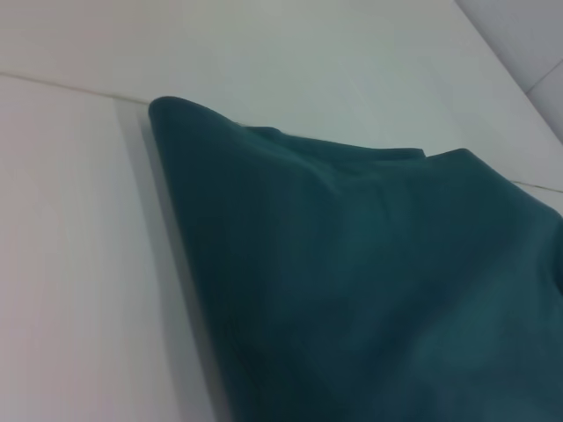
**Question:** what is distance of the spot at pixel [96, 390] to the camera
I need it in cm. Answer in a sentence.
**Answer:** The depth of the spot at pixel [96, 390] is 19.4 cm.

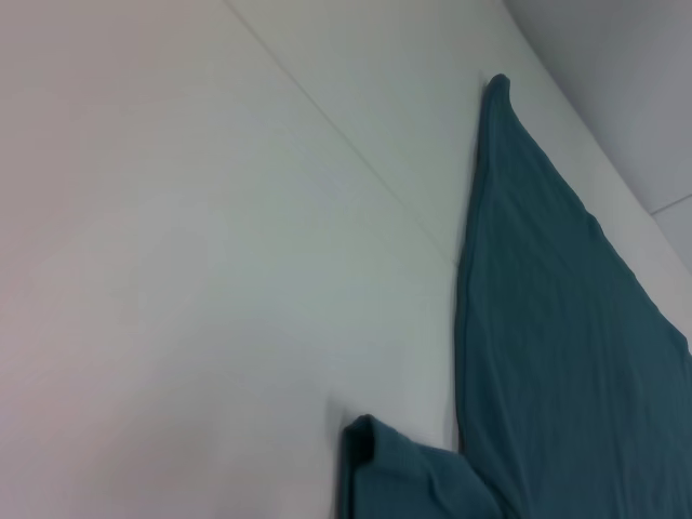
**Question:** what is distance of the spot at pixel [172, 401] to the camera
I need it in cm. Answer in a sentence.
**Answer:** The depth of the spot at pixel [172, 401] is 18.8 cm.

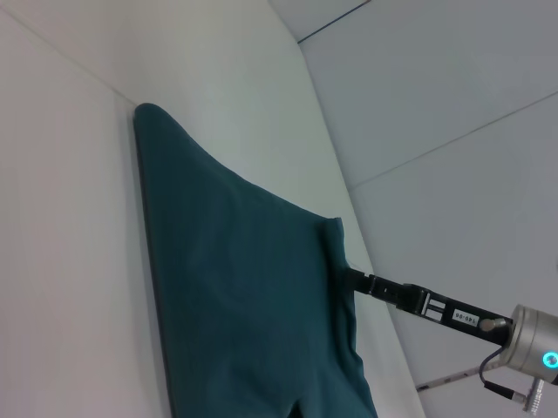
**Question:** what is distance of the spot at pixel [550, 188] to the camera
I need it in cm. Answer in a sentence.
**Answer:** The depth of the spot at pixel [550, 188] is 86.8 cm.

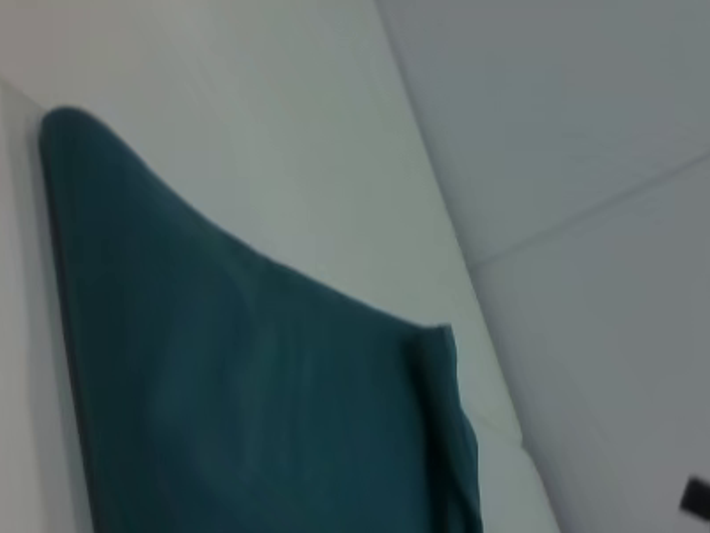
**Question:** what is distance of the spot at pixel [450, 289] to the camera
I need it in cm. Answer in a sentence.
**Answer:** The depth of the spot at pixel [450, 289] is 96.6 cm.

